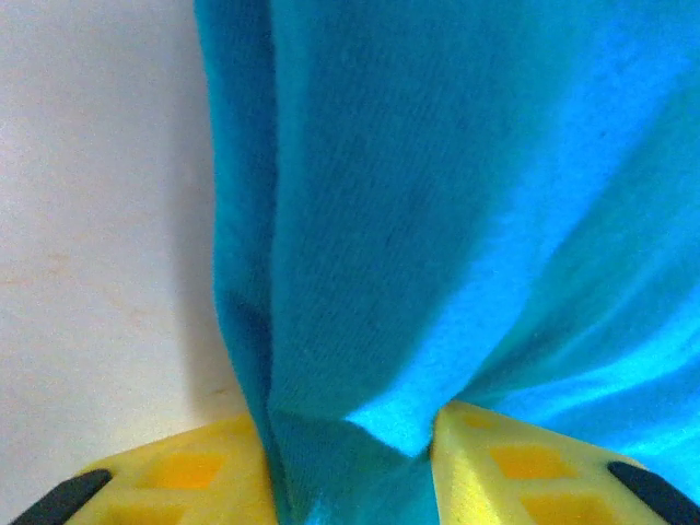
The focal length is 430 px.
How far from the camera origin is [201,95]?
0.062 metres

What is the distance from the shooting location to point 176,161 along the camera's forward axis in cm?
6.3

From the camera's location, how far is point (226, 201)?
0.064 meters

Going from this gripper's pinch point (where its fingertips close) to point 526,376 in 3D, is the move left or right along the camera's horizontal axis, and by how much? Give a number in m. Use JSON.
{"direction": "right", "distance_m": 0.037}

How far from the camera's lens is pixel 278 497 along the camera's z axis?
0.259ft

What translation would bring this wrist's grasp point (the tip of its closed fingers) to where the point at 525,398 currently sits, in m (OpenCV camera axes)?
(0.039, -0.003, 0.005)

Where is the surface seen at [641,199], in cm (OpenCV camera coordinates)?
(5.8, -1.2, 8.4)

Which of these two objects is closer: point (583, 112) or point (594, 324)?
point (583, 112)

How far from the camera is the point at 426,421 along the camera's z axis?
0.084 metres

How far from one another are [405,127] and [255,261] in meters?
0.030

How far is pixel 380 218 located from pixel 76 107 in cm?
4.4

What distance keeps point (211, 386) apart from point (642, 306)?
0.094 meters

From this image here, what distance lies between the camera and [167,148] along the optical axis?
6.2 cm

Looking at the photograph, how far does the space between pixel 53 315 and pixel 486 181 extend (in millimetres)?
69

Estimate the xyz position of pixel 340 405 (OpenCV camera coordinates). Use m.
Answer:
(-0.002, 0.025, 0.074)

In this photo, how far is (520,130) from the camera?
66 mm

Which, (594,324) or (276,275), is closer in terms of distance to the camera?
(276,275)

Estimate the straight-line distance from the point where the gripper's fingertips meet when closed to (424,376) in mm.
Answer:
24

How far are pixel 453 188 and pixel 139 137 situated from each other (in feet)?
0.153

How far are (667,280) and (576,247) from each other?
0.028 metres

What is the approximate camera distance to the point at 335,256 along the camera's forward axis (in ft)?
0.213

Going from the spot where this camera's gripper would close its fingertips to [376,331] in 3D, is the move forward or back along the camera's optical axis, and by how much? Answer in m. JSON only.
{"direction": "back", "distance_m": 0.023}

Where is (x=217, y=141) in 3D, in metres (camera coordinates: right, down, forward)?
(-0.019, -0.017, 0.061)

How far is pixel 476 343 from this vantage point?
3.18 inches
